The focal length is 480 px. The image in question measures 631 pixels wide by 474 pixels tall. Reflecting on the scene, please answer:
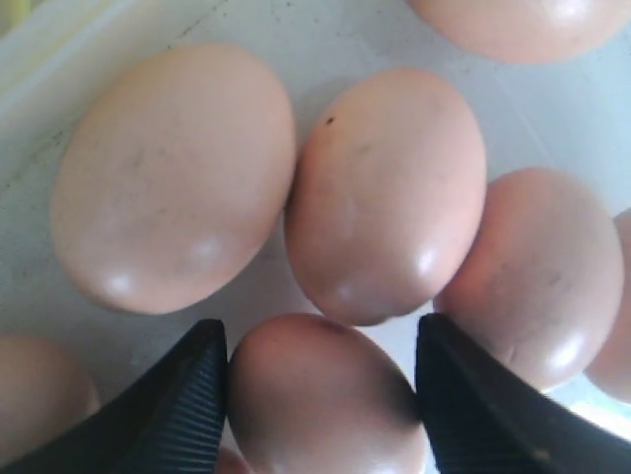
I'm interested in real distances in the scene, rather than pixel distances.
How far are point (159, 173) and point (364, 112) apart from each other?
42 millimetres

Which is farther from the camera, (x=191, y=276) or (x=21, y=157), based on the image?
(x=21, y=157)

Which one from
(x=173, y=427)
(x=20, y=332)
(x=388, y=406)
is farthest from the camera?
(x=20, y=332)

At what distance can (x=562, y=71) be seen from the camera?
0.156m

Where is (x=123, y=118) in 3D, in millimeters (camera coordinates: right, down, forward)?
(-34, -17, 86)

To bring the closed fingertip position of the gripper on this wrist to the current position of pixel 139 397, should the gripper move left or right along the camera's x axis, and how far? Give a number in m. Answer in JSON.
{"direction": "left", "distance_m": 0.031}

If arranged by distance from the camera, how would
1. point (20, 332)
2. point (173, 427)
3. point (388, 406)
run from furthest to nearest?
point (20, 332), point (388, 406), point (173, 427)

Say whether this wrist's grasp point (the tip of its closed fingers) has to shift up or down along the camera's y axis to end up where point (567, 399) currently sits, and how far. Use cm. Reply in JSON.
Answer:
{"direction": "down", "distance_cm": 3.1}

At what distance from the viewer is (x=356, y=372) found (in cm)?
10.4

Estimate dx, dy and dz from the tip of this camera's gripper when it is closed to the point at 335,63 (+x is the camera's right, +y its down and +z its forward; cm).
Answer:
(0.5, -7.7, 1.8)

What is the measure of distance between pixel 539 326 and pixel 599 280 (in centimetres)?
1.7

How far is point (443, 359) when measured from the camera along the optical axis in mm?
97

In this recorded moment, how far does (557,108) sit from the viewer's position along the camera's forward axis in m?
0.158

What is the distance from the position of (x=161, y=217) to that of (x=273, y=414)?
47 millimetres

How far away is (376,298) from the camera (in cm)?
9.5

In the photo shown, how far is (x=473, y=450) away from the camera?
83 mm

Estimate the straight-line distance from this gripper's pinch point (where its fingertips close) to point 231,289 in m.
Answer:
0.034

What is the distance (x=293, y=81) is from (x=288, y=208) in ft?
0.156

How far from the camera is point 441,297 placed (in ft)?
0.375

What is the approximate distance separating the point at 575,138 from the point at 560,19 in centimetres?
7.1

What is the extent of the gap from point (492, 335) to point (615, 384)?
51mm

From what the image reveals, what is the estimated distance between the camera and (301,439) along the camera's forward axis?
9.8cm

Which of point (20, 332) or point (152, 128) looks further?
point (20, 332)

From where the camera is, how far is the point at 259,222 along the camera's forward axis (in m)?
0.092

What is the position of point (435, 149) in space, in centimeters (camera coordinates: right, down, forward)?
(2.3, -1.3, 9.4)

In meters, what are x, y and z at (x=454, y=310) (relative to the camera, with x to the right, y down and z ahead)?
(0.032, 0.021, 0.111)

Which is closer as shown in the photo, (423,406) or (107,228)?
(107,228)
